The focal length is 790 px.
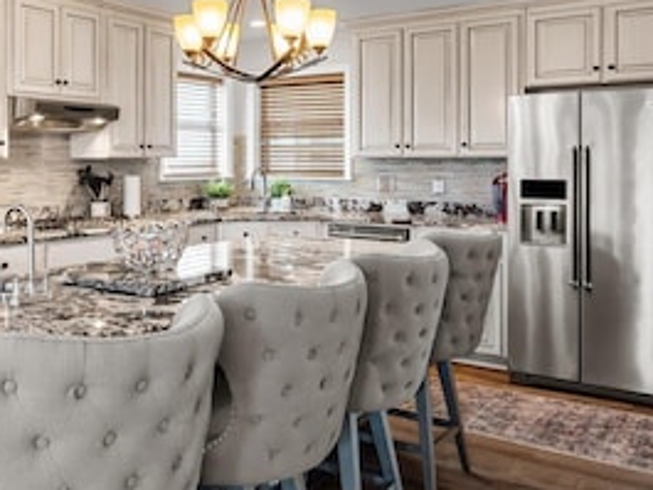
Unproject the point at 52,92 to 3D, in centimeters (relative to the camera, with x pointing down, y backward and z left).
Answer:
(-91, -447, 163)

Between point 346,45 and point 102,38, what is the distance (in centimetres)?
217

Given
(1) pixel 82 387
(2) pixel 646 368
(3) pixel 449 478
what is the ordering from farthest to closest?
(2) pixel 646 368
(3) pixel 449 478
(1) pixel 82 387

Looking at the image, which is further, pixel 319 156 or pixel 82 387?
pixel 319 156

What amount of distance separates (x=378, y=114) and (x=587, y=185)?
1.59 meters

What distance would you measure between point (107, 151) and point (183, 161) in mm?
1346

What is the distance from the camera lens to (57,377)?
1.29 m

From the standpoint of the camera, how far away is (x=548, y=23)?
5.26 metres

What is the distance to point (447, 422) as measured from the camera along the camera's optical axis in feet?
11.9

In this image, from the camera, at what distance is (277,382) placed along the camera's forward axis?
6.37ft

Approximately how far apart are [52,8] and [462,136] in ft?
9.40

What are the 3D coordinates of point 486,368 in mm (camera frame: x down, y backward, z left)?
(777, -5537, -993)

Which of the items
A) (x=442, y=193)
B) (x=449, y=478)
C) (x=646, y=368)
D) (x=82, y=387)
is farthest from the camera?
(x=442, y=193)

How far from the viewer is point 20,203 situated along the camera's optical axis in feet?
15.5

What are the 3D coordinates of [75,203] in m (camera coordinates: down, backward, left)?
(-0.28, -5.18, 1.71)

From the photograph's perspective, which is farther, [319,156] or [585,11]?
[319,156]

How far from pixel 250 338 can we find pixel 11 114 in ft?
9.78

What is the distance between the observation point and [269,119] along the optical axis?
6785mm

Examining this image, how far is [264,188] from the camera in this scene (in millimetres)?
6744

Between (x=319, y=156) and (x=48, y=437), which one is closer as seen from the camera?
(x=48, y=437)

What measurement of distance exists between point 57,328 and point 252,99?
5.10 meters

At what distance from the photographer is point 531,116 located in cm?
500

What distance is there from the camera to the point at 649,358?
4829 millimetres
